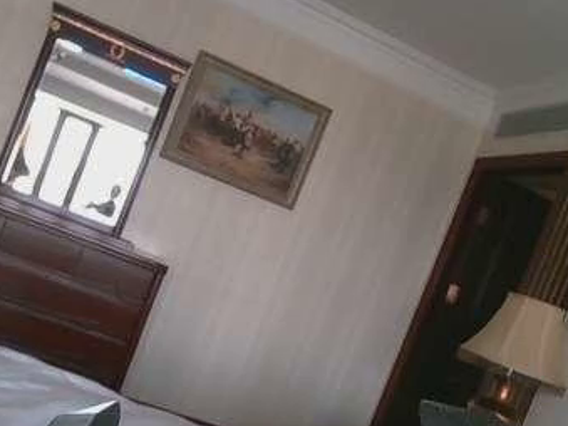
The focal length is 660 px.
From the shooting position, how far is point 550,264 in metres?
3.080

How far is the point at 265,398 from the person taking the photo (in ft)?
12.197

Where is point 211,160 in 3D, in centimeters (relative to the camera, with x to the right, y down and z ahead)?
(-38.8, -27.7, 357.6)

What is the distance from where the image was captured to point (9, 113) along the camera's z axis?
10.700ft

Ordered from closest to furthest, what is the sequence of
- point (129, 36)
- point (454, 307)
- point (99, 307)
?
1. point (99, 307)
2. point (129, 36)
3. point (454, 307)

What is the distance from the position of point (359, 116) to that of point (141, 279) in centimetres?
158.3

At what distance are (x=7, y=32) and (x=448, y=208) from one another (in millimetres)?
2603

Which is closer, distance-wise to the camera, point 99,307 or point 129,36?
point 99,307

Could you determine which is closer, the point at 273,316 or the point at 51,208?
the point at 51,208

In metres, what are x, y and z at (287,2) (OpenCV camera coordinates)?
(0.014, -1.126, 3.675)

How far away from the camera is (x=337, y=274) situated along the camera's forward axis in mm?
3816

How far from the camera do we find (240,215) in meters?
3.642

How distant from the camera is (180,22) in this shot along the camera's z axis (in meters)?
3.510

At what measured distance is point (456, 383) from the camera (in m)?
3.747

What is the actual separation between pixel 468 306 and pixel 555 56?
1417mm

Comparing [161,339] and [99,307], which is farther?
[161,339]

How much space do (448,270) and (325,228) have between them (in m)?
0.753

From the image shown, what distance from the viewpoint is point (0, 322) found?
2857 millimetres

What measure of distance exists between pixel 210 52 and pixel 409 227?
1508mm

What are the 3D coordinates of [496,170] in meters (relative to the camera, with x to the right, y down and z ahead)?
(1.176, -0.228, 3.789)

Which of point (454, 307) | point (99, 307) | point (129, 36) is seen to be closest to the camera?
point (99, 307)

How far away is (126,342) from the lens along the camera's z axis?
303.2 centimetres

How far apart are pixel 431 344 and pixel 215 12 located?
2.203m
